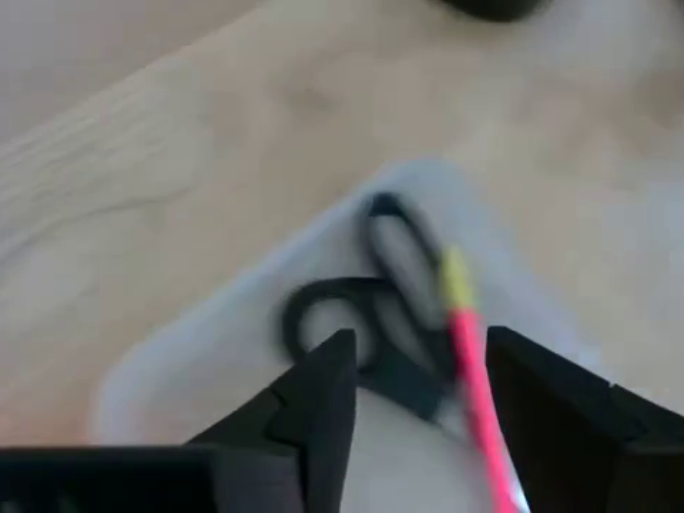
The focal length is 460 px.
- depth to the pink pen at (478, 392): 17.5 centimetres.
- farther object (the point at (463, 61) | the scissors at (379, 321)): The point at (463, 61).
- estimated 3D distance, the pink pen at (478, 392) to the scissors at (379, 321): 4.9 centimetres.
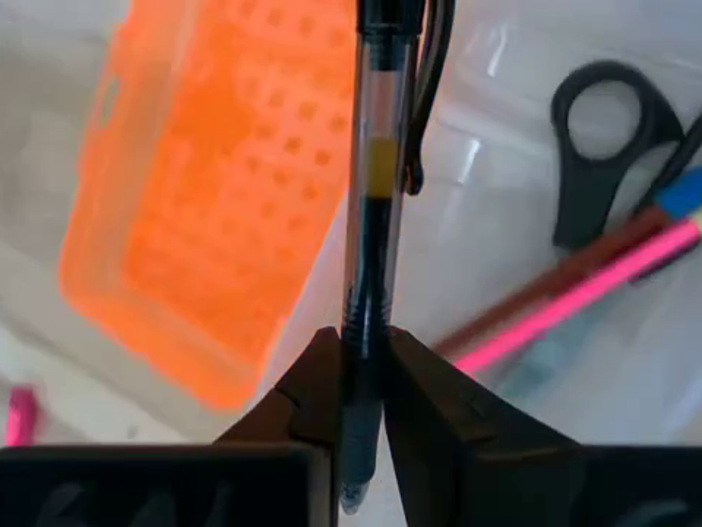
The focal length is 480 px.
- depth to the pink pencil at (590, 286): 16.7 centimetres.
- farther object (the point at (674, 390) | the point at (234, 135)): The point at (234, 135).
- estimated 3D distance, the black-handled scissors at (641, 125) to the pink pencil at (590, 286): 5.7 centimetres.
